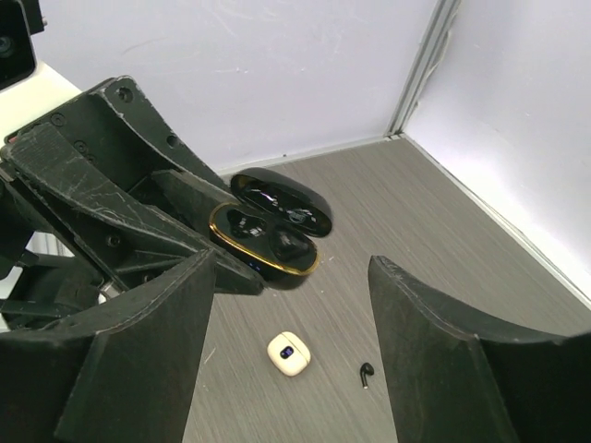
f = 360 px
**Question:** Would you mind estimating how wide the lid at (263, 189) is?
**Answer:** 0.019 metres

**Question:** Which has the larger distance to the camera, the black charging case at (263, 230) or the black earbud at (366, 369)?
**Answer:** The black earbud

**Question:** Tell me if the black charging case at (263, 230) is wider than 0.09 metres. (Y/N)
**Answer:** N

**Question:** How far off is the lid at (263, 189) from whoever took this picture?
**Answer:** 0.169 metres

